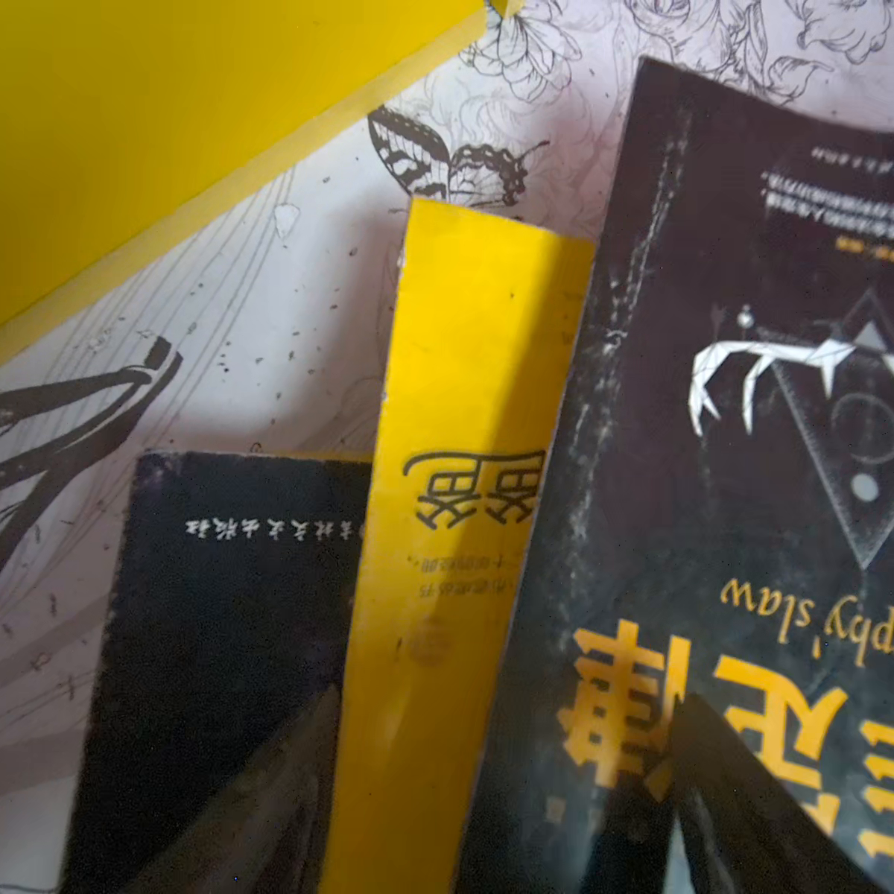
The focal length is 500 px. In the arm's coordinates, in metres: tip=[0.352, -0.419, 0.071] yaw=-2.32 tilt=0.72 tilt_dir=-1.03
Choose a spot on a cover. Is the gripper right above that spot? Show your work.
Cover: pixel (875, 311)
Spot straight below the gripper: (498, 727)
Gap right in the picture ≈ 0.099 m
Gap up in the picture ≈ 0.086 m
Picture right, in the arm's axes = (cos(yaw), sin(yaw)) = (cos(-2.32), sin(-2.32)) = (-0.681, -0.732)
Picture up, in the arm's axes = (-sin(yaw), cos(yaw)) = (0.732, -0.681)
Move = gap right · picture right + gap up · picture up = 0.099 · (-0.681, -0.732) + 0.086 · (0.732, -0.681) = (-0.004, -0.131) m
Goal = tip + move = (0.352, -0.419) + (-0.004, -0.131) = (0.348, -0.550) m
Distance to move = √((-0.004)² + (-0.131)²) = 0.131 m
Lined up (within 0.02 m)? 0.131 ≥ 0.02, so no
